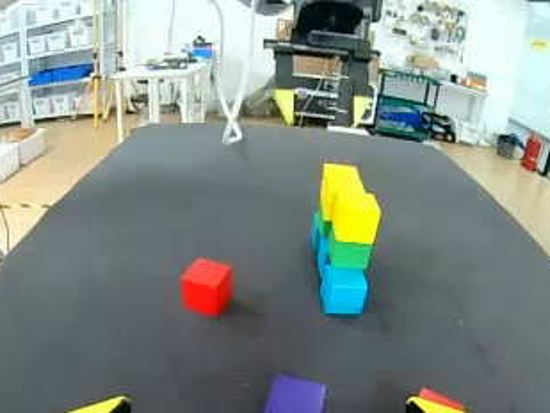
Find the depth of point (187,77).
2.57 metres
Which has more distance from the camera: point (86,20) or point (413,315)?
point (86,20)
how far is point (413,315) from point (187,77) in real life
2.61 metres
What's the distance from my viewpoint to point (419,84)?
4.21 metres
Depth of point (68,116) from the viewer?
4.56 metres
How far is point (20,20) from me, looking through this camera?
3.85 metres
